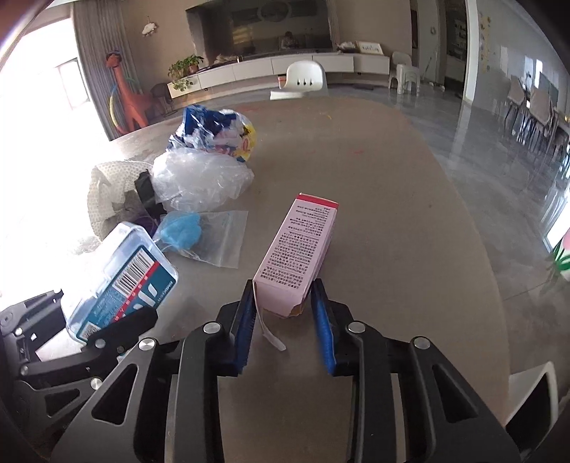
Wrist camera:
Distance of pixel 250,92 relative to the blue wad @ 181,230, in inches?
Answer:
Around 109.5 inches, point to point.
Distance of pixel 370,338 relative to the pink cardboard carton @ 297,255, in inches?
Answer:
Around 2.4 inches, point to point.
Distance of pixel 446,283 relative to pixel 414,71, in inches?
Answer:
Around 112.6 inches, point to point.
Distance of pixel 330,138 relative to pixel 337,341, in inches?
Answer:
Around 10.8 inches, point to point.
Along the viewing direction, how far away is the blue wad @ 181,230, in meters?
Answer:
It's about 0.168 meters away.
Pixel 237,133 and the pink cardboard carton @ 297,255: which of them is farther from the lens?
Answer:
Pixel 237,133.
